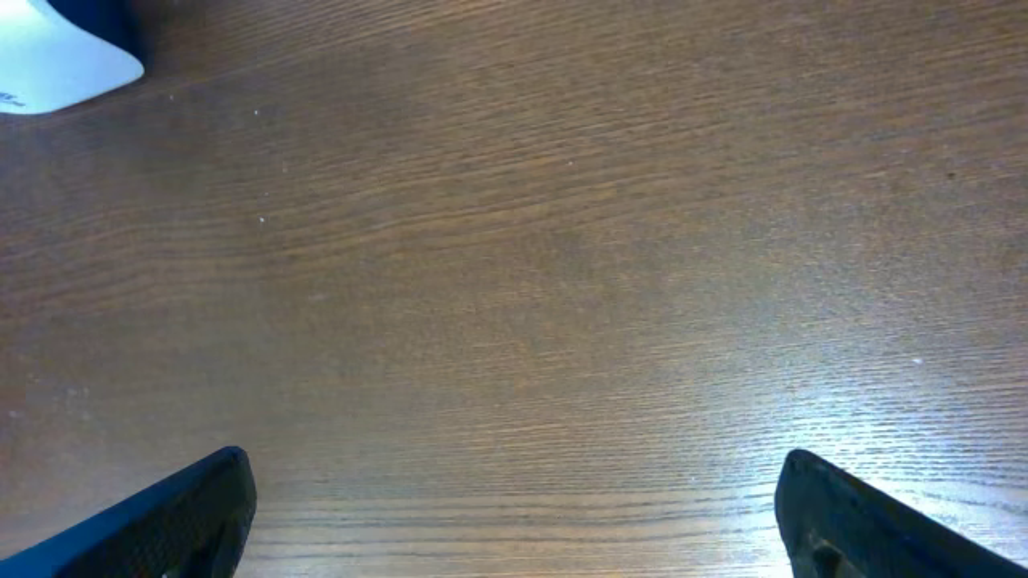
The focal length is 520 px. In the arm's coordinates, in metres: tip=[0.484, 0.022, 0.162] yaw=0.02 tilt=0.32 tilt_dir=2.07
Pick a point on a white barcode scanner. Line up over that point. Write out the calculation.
White barcode scanner: pixel (69, 45)
Spot straight below the gripper: (561, 308)
Error right in the picture: about -0.218 m
Error up in the picture: about 0.120 m
Picture right, in the arm's axes = (cos(yaw), sin(yaw)) = (cos(0.02), sin(0.02)) = (1.000, 0.020)
Picture up, in the arm's axes = (-sin(yaw), cos(yaw)) = (-0.020, 1.000)
Move = error right * picture right + error up * picture up = -0.218 * (1.000, 0.020) + 0.120 * (-0.020, 1.000) = (-0.220, 0.116) m
Goal = tip + move = (0.484, 0.022) + (-0.220, 0.116) = (0.264, 0.138) m
Distance to move = sqrt((-0.220)^2 + 0.116^2) = 0.249 m
Lined up before the move (within 0.02 m)? 0.249 >= 0.02, so no
